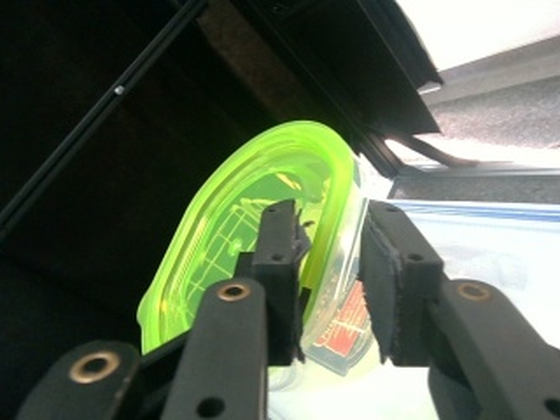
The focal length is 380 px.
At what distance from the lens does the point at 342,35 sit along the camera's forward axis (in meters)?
1.255

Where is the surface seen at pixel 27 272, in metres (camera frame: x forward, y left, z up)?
(1.052, 0.681, -0.168)

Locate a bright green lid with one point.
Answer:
(233, 237)

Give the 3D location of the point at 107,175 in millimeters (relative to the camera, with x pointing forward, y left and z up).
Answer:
(1111, 492, 98)

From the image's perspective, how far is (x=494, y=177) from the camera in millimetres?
1191

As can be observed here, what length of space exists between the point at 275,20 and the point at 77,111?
0.693m

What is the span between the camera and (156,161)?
3.891 ft

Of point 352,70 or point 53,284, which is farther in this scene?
point 352,70

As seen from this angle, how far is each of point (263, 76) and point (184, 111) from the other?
0.314 metres

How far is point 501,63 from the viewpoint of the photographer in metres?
1.485

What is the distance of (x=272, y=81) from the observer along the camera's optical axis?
1367mm

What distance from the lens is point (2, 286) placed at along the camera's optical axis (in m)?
1.023

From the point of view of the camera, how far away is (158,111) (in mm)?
1179

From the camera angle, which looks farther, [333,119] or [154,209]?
[333,119]

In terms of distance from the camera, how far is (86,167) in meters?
1.077

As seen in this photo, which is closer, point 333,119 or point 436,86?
point 333,119

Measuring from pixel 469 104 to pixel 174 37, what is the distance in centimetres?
114.3

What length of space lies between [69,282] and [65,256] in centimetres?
7.7
